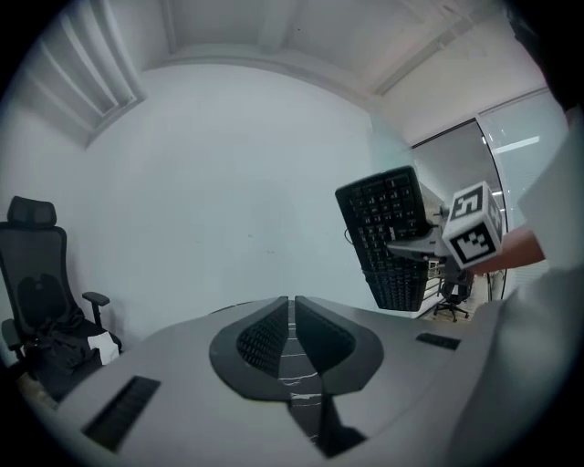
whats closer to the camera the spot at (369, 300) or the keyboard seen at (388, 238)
the keyboard seen at (388, 238)
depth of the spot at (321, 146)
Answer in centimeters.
88.1 centimeters
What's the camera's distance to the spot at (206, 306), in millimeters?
635 millimeters
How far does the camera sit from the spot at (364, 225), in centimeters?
26.3 centimeters
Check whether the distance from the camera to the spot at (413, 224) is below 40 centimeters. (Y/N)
Y
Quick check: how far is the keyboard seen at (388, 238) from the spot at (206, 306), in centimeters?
86.4 centimeters
